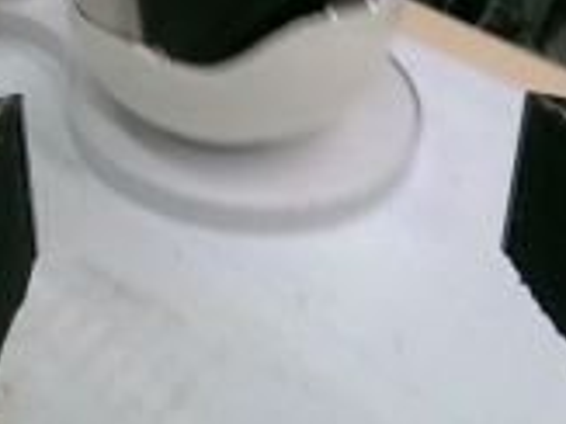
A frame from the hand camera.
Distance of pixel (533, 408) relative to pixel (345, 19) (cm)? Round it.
15 centimeters
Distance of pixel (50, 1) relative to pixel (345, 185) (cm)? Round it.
20 centimeters
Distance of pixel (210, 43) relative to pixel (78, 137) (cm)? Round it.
9 centimeters
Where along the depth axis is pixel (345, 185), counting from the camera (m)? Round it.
0.32 meters
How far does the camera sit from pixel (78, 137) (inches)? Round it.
13 inches
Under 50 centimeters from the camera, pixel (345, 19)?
yes
